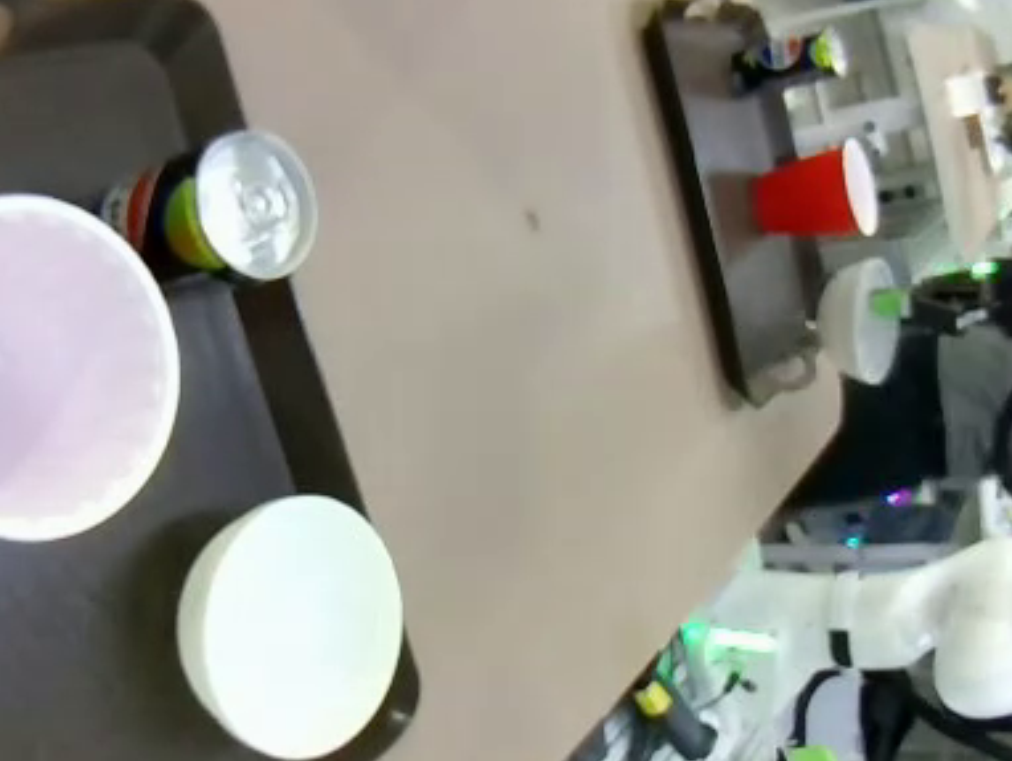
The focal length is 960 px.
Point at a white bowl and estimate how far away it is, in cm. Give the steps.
Location: (292, 629)
Edges: (290, 499), (290, 759)
Span in pixels = 759 − 499 = 260 px
Real span ≈ 10.9 cm
Depth = focal length × real span ÷ span in pixels = 960 × 10.9 ÷ 260 = 40.2 cm
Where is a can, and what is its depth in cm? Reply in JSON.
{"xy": [785, 59], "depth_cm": 91.2}
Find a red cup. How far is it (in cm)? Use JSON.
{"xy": [827, 192], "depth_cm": 88.2}
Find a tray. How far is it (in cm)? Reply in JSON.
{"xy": [761, 279], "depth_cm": 95.8}
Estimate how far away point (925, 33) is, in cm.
214.6
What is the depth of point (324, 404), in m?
0.451
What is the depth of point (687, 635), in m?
1.104
